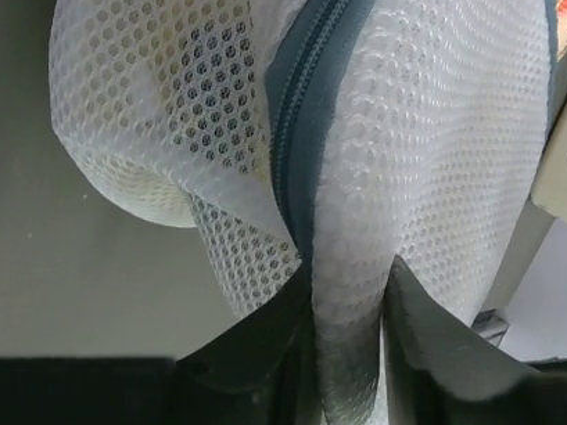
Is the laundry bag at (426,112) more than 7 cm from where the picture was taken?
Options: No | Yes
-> Yes
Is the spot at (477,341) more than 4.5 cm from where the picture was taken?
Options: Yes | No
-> Yes
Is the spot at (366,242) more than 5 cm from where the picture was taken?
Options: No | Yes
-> Yes
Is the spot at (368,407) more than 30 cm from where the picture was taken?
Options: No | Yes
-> No
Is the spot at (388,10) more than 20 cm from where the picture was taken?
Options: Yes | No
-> No
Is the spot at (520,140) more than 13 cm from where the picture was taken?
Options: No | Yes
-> Yes
